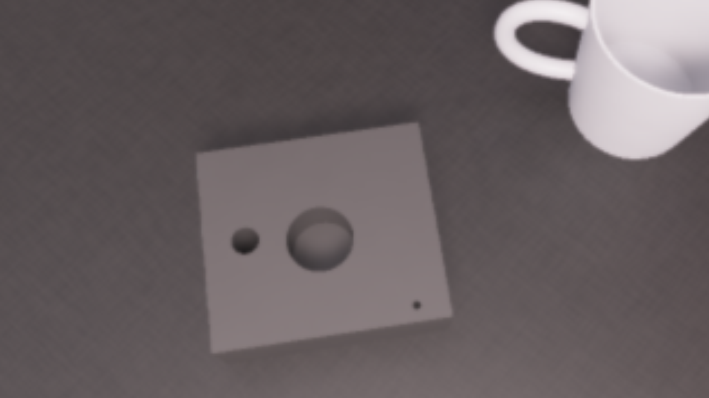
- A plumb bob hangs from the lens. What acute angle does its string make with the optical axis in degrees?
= 20
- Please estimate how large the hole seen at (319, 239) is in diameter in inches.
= 1.3
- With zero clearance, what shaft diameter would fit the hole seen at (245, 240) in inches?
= 0.5
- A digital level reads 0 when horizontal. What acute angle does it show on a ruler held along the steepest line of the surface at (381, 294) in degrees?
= 0
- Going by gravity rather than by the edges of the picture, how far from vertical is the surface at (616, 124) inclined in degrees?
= 5
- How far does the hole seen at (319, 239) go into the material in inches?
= 1.0
